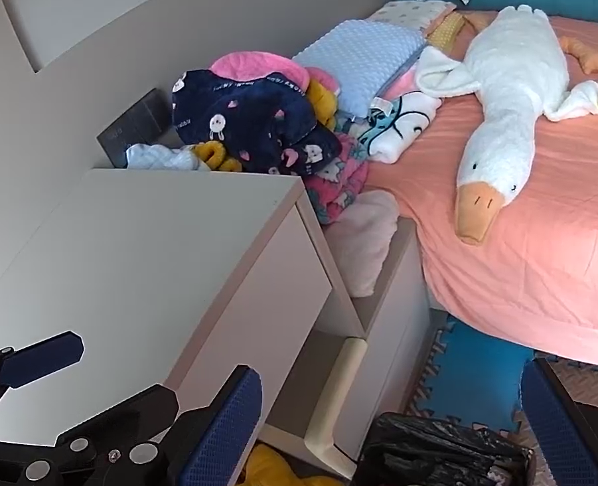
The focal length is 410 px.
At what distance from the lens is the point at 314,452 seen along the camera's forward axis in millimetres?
564

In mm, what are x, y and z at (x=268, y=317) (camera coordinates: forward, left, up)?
(428, 34, -78)

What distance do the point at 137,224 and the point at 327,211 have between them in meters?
0.369

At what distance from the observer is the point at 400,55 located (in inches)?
37.62

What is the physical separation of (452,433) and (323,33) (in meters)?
1.229

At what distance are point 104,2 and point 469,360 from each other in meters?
1.196

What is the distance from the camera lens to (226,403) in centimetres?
9.6

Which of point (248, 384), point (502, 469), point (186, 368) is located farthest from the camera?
point (502, 469)

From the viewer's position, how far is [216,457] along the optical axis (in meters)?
0.085

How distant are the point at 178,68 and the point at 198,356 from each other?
2.318 feet

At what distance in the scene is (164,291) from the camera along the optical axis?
1.263 feet

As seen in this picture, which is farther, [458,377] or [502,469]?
[458,377]

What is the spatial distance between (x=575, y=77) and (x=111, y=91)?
1164 mm

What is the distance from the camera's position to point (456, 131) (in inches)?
33.56

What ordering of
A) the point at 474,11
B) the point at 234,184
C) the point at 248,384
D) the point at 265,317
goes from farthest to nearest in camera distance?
the point at 474,11 → the point at 234,184 → the point at 265,317 → the point at 248,384

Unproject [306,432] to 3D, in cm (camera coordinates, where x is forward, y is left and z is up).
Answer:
(56.7, -0.1, -28.2)

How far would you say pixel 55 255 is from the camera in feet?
1.742

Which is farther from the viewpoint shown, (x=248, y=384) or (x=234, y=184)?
(x=234, y=184)

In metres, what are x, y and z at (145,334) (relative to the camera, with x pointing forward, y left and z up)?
(0.355, 0.146, -0.081)

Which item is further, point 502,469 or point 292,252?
point 502,469

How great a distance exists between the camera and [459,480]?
0.734m

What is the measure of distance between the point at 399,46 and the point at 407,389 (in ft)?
2.915

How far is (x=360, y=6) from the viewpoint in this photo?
4.590ft
